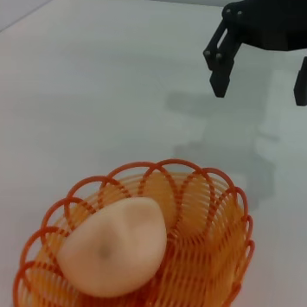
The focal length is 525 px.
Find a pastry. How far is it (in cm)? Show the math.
Pixel: (113, 247)
Edges: (67, 278), (164, 223)
Size in the image = √((164 - 67)² + (278 - 223)²) = 112 px
Actual size ≈ 7.0 cm
Depth = focal length · actual size / size in the image = 525 · 7.0 / 112 = 32.8 cm
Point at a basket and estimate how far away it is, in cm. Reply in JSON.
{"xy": [214, 251], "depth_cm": 36.5}
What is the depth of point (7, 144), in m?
0.496
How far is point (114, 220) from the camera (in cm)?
32.9
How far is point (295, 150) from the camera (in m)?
0.504
